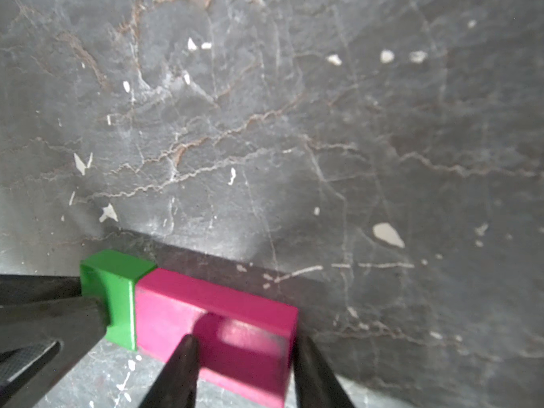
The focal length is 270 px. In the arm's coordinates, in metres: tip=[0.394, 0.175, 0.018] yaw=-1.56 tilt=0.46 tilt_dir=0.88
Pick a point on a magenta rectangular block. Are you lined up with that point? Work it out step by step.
Magenta rectangular block: pixel (212, 305)
Spot straight below the gripper: (253, 346)
Gap right in the image ~ -0.013 m
Gap up in the image ~ 0.014 m
Image right, in the arm's axes = (cos(yaw), sin(yaw)) = (cos(-1.56), sin(-1.56)) = (0.011, -1.000)
Image up, in the arm's axes = (-sin(yaw), cos(yaw)) = (1.000, 0.011)
Move = gap right * image right + gap up * image up = -0.013 * (0.011, -1.000) + 0.014 * (1.000, 0.011) = (0.014, 0.013) m
Goal = tip + move = (0.394, 0.175) + (0.014, 0.013) = (0.408, 0.188) m
Length of the move = sqrt(0.014**2 + 0.013**2) = 0.019 m
Lined up (within 0.02 m)? 0.019 < 0.02, so yes
